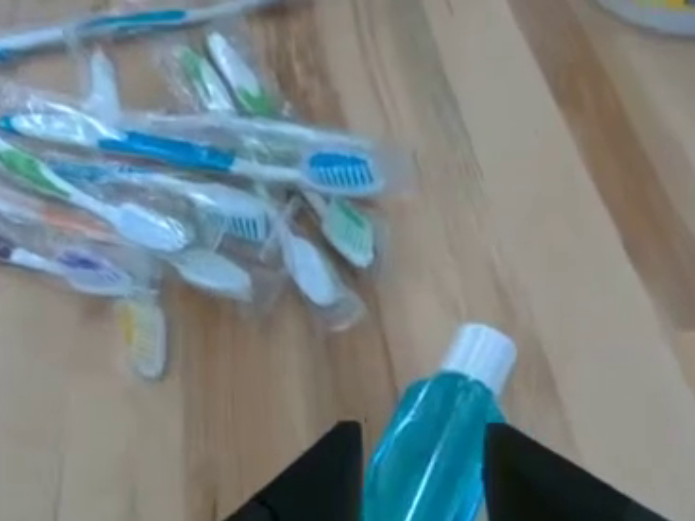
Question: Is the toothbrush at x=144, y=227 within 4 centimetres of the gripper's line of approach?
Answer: nope

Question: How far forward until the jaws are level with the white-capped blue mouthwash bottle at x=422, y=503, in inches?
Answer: 1.9 inches

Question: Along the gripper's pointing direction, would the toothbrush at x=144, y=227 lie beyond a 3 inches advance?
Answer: yep

